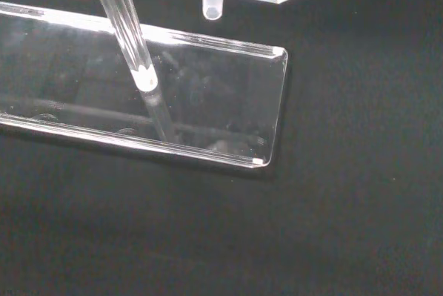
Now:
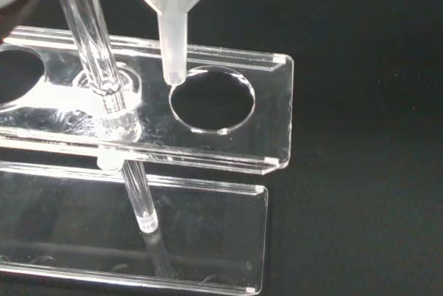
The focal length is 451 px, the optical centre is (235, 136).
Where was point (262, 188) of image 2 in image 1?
[281, 50]
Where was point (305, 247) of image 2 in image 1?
[325, 119]
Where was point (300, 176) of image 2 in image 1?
[328, 39]
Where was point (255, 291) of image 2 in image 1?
[263, 163]
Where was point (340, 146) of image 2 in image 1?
[380, 6]
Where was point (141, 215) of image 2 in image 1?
[136, 69]
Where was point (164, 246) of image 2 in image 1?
[166, 108]
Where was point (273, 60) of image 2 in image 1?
out of view
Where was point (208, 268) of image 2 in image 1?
[212, 134]
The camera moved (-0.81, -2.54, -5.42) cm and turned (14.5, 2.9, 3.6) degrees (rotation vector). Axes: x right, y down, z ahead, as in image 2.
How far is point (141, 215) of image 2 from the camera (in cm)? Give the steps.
Same point in image 1: (136, 69)
Lens distortion: small
Corrected for the turn = (136, 69) rotated by (-14.5, -2.9, -3.6) degrees = (112, 191)
Parallax in x = 112 - 141 = -29 px
Pixels from centre = 112 - 235 = -123 px
Depth = (focal length * move right - pixels from centre * move ahead) / parallax = (451 * (-0.81) - (-123) * (-5.42)) / (-29) = (-365.31 - 666.66) / (-29) = -1031.97 / (-29) = 35.6 cm
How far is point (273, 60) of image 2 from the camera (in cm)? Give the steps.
Same point in image 1: out of view, so can't triangulate
Depth by eye ≈ 25.9 cm
